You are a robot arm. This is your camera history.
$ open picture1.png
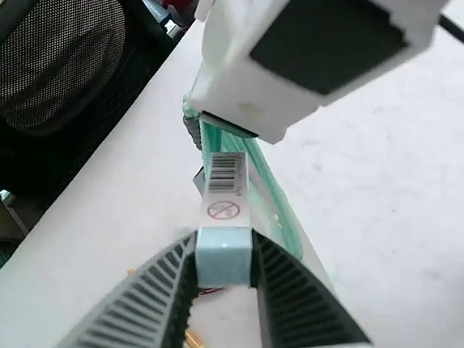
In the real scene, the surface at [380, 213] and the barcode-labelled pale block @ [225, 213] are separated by 253 millimeters, point to point.
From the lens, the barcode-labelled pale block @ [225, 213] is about 133 millimeters away.
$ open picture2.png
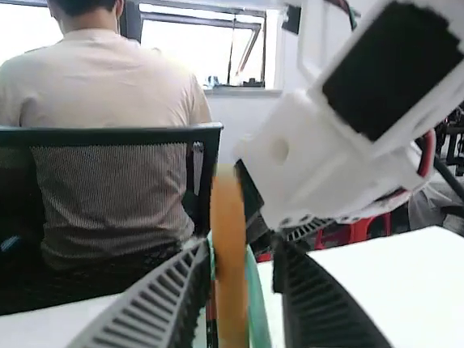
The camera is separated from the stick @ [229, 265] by 127 millimeters.
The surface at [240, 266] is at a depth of 128 millimeters.
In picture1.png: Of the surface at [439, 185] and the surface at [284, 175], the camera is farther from the surface at [284, 175].
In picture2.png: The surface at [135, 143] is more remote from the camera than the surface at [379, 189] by 545 millimeters.
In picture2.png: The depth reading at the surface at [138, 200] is 734 millimeters.
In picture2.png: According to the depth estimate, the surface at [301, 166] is 133 millimeters from the camera.
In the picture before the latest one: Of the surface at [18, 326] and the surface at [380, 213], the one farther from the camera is the surface at [18, 326].
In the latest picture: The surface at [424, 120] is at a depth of 109 millimeters.
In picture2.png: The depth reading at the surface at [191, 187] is 802 millimeters.
